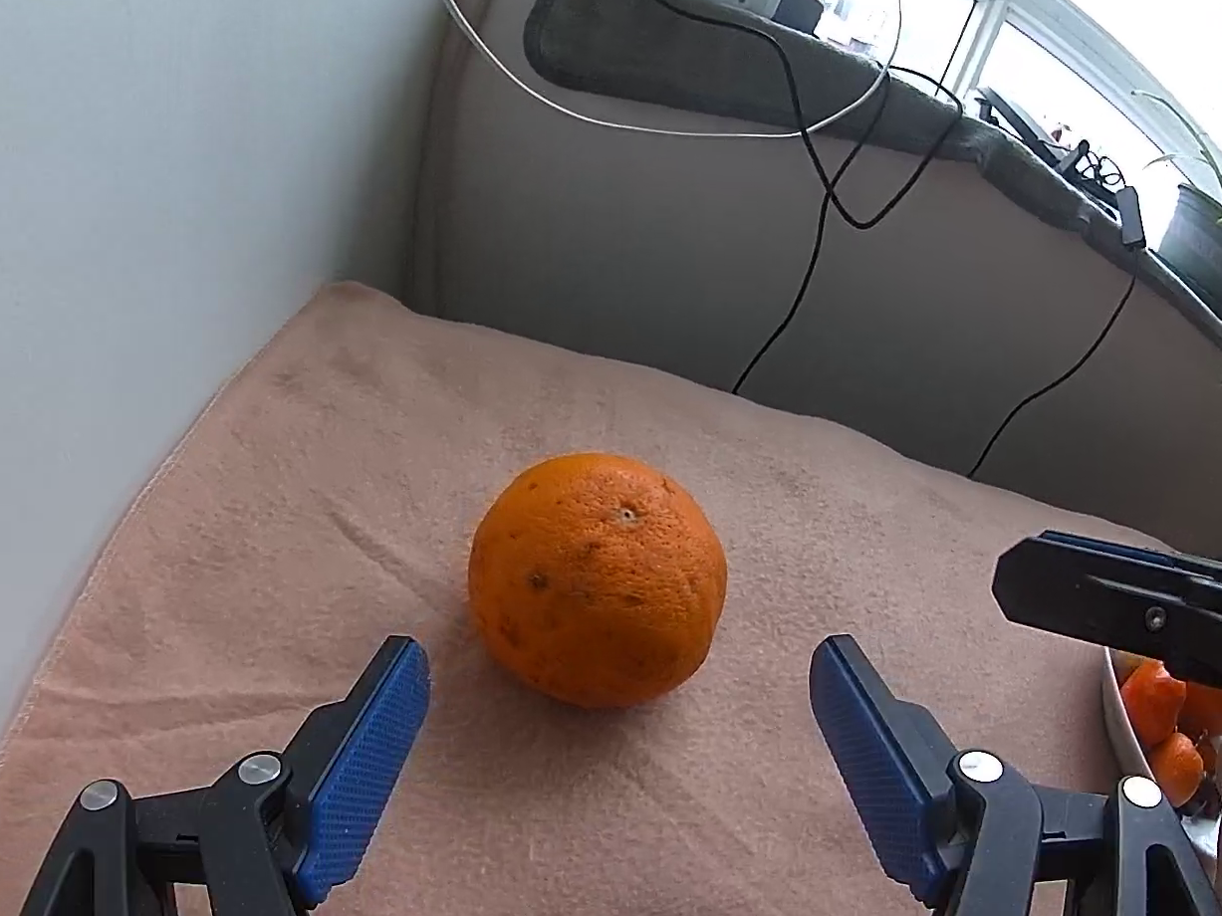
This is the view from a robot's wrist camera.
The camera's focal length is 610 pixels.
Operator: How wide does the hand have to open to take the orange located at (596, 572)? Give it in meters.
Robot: 0.068 meters
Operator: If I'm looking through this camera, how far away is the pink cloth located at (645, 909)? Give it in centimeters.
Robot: 12.8 centimeters
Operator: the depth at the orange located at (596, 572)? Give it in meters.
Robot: 0.146 meters
